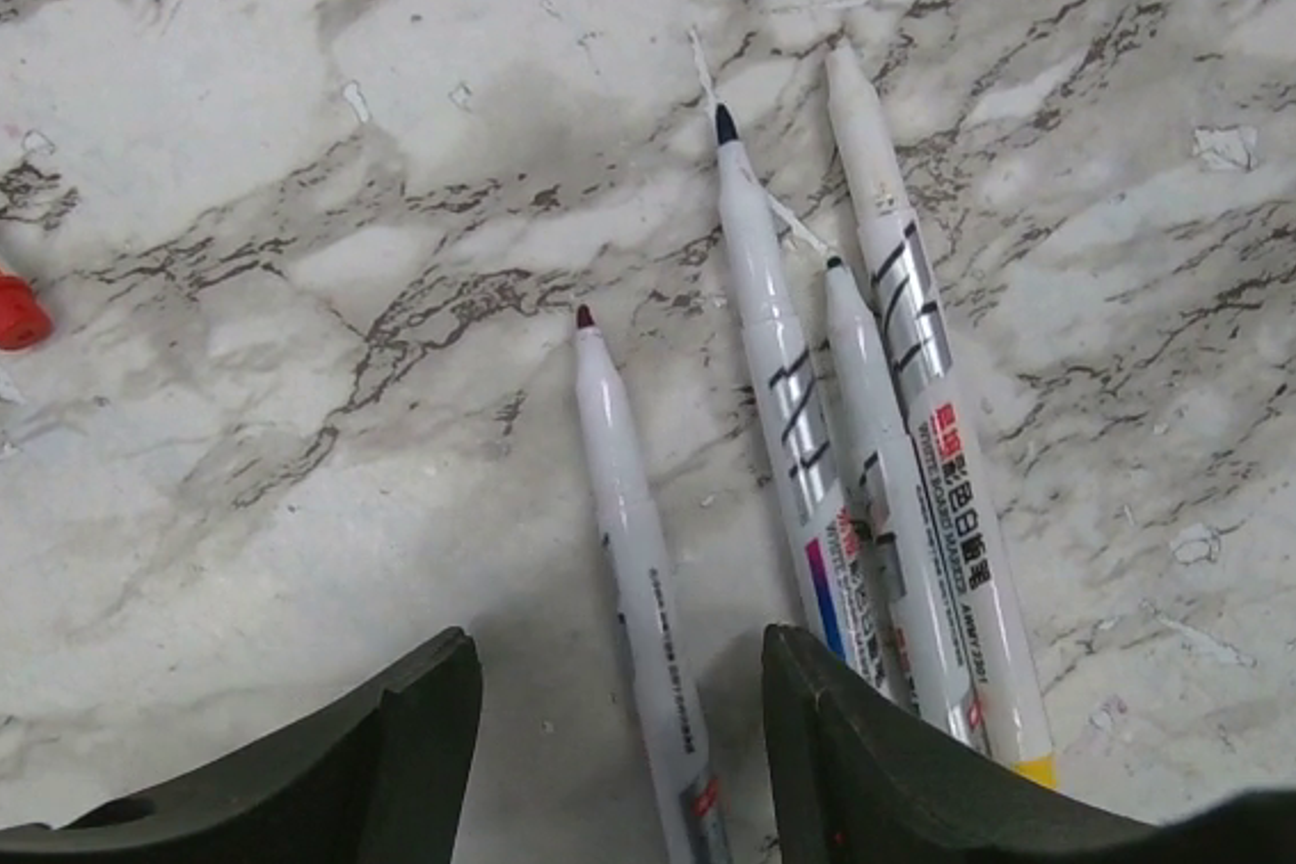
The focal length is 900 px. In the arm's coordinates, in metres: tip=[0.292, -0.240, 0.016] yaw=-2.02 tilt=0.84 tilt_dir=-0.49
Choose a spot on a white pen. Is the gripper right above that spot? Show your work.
White pen: at (670, 718)
Spot straight below the gripper: (618, 643)
Gap right in the image: about 0.010 m
Gap up in the image: about -0.013 m
Image right, in the arm's axes = (cos(yaw), sin(yaw)) = (cos(-2.02), sin(-2.02)) = (-0.434, -0.901)
Image up, in the arm's axes = (-sin(yaw), cos(yaw)) = (0.901, -0.434)
Move = gap right * image right + gap up * image up = 0.010 * (-0.434, -0.901) + (-0.013) * (0.901, -0.434) = (-0.016, -0.003) m
New position = tip + move = (0.292, -0.240) + (-0.016, -0.003) = (0.276, -0.243) m
Distance to move = sqrt((-0.016)^2 + (-0.003)^2) = 0.016 m
Lined up (within 0.02 m)? 0.016 < 0.02, so yes
